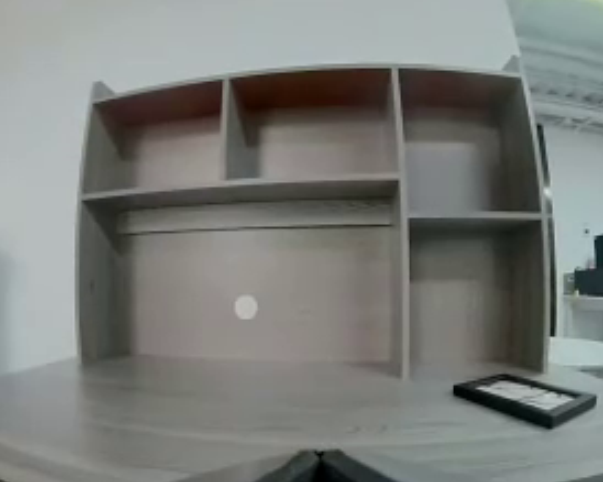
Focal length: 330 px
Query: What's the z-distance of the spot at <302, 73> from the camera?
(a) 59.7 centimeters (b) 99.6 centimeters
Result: a
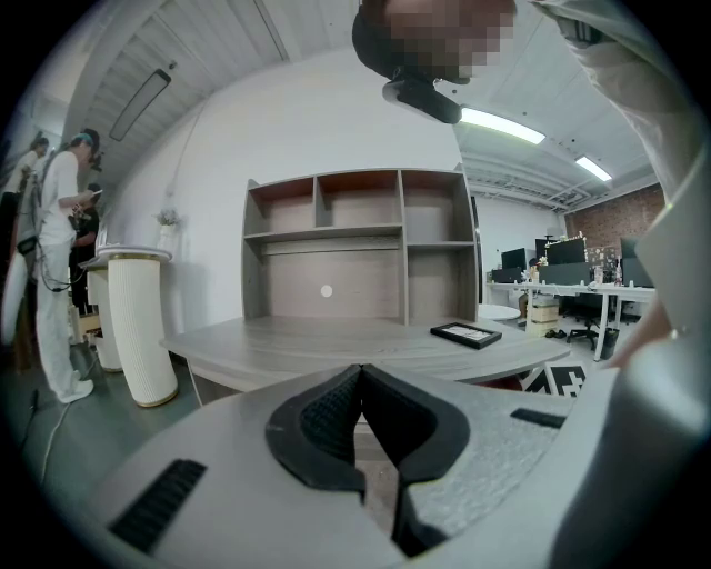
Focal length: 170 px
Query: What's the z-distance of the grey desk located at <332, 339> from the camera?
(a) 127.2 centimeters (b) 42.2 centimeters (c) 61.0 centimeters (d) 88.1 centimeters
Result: b
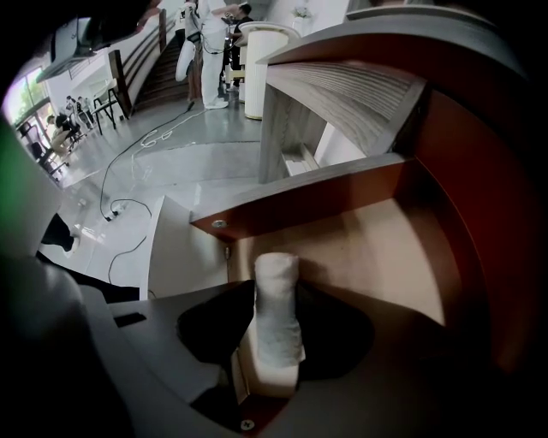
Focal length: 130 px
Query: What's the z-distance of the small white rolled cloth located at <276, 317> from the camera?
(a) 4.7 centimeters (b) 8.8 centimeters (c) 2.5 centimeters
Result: b
